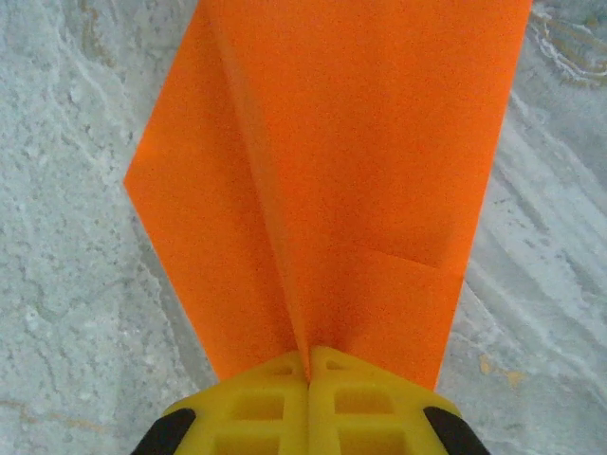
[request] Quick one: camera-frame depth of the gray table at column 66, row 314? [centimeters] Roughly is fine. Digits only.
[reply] 10
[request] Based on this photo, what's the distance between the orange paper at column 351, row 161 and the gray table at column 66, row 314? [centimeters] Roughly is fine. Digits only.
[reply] 9
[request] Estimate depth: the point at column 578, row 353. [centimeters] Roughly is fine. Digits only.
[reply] 9
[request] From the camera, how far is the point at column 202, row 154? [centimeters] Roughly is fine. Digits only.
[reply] 11
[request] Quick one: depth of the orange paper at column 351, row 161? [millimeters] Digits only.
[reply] 103
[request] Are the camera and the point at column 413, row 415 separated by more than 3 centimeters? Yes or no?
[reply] Yes.
